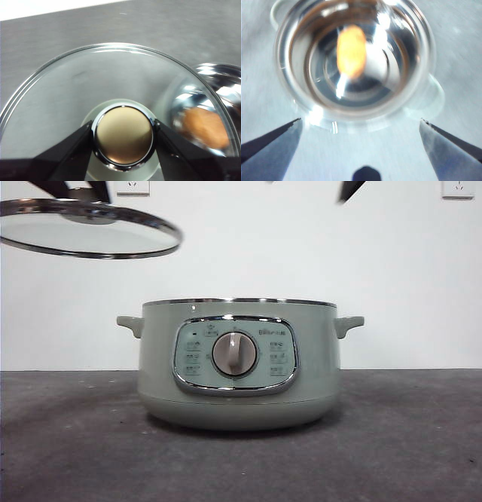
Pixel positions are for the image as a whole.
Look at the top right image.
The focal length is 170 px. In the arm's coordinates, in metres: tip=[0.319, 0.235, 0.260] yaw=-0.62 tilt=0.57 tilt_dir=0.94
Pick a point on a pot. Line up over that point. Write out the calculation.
Pot: at (325, 83)
Where the gripper would land: (362, 123)
Error right in the image ≈ -0.075 m
Error up in the image ≈ 0.078 m
Image right, in the arm's axes = (cos(yaw), sin(yaw)) = (cos(-0.62), sin(-0.62)) = (0.814, -0.581)
Image up, in the arm's axes = (-sin(yaw), cos(yaw)) = (0.581, 0.814)
Move = error right × image right + error up × image up = -0.075 × (0.814, -0.581) + 0.078 × (0.581, 0.814) = (-0.016, 0.107) m
Target = tip + move = (0.319, 0.235) + (-0.016, 0.107) = (0.303, 0.342) m
Distance to move = √((-0.016)² + 0.107²) = 0.108 m
Lined up before moving (within 0.02 m)? 0.108 ≥ 0.02, so no
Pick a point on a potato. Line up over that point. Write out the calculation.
Potato: at (351, 50)
Where the gripper would land: (362, 123)
Error right in the image ≈ -0.021 m
Error up in the image ≈ 0.117 m
Image right, in the arm's axes = (cos(yaw), sin(yaw)) = (cos(-0.62), sin(-0.62)) = (0.814, -0.581)
Image up, in the arm's axes = (-sin(yaw), cos(yaw)) = (0.581, 0.814)
Move = error right × image right + error up × image up = -0.021 × (0.814, -0.581) + 0.117 × (0.581, 0.814) = (0.051, 0.107) m
Target = tip + move = (0.319, 0.235) + (0.051, 0.107) = (0.370, 0.342) m
Distance to move = √(0.051² + 0.107²) = 0.119 m
Lined up before moving (within 0.02 m)? 0.119 ≥ 0.02, so no
